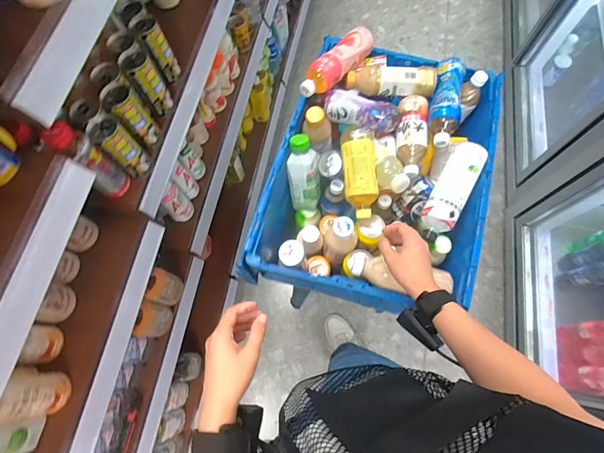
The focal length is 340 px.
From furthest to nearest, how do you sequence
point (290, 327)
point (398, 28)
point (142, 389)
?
point (398, 28), point (290, 327), point (142, 389)

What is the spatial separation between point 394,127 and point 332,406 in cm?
58.8

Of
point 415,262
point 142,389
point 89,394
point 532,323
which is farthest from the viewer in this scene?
point 532,323

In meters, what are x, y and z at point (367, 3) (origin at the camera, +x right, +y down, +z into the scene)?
(0.347, -1.183, 1.811)

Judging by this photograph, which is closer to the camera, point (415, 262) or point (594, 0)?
point (415, 262)

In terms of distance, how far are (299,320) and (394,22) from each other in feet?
5.068

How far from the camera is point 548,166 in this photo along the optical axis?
1.143 meters

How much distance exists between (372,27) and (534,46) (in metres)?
0.751

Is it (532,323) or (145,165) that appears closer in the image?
(145,165)

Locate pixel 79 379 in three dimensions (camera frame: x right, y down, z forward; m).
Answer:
(-0.393, 0.271, 0.603)

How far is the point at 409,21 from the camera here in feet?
5.971

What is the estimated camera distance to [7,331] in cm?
39.7

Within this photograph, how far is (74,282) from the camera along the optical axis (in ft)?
2.153

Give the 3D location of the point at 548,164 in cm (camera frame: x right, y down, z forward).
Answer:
(82.6, -20.7, 114.2)

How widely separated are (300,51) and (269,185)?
47.13 inches

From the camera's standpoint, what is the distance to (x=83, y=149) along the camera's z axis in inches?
21.43

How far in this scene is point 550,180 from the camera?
3.772 ft

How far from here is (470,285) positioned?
0.590 m

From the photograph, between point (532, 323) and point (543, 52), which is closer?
point (532, 323)

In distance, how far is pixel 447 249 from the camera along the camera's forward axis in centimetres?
67.0

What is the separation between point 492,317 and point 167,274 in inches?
44.31

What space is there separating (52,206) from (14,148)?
9.8 cm

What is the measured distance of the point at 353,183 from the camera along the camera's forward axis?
669 mm
